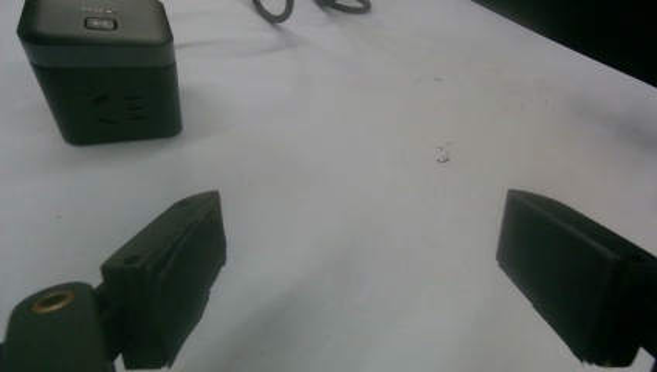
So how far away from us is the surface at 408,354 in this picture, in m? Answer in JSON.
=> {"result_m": 0.138}
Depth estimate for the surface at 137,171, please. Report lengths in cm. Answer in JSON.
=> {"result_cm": 17.3}
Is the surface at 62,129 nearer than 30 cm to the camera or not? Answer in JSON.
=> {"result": true}
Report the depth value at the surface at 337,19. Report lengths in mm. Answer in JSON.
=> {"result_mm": 384}
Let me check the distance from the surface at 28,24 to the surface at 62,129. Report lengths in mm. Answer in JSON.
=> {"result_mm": 49}
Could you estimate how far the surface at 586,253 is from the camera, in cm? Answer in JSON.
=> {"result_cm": 6.4}
